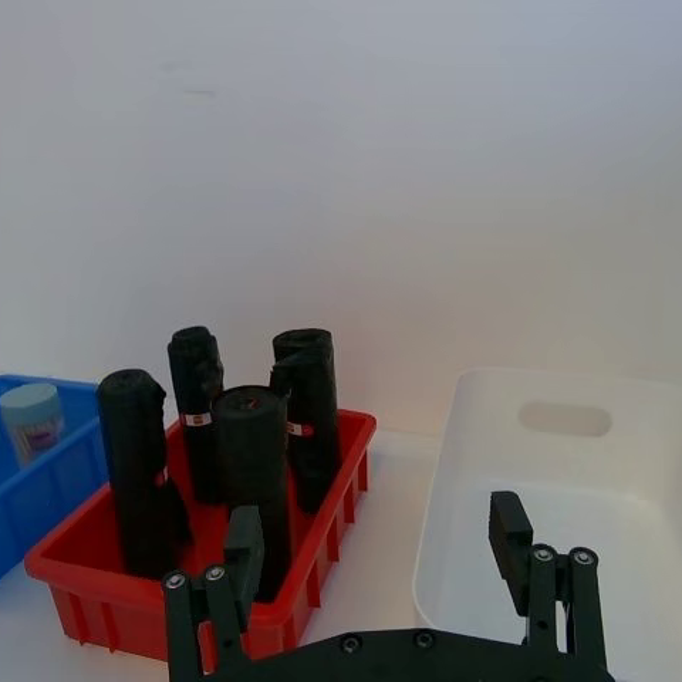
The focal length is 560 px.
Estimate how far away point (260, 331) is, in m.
0.631
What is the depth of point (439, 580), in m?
0.413
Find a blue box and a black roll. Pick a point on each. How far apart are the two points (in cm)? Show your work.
Blue box: at (13, 503), depth ≈ 42.6 cm
Black roll: at (152, 517), depth ≈ 39.6 cm
Offset across the image ≈ 11.9 cm
Depth offset = 42.6 − 39.6 = 3.0 cm
Total distance = √(offset across the image² + depth offset²) = √(11.9² + 3.0²) = 12.3 cm
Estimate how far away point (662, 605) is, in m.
0.393
